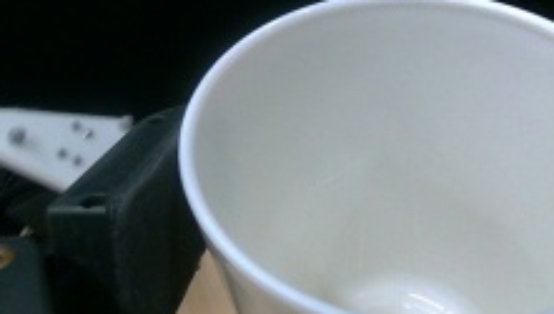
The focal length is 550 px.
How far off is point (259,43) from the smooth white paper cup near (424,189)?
6.3 cm.

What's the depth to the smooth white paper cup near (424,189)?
13.4 cm.

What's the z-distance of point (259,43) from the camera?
9.4 cm.

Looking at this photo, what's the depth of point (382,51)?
10.9 cm.

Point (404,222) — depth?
14.1 cm.

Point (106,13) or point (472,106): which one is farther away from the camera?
Point (106,13).

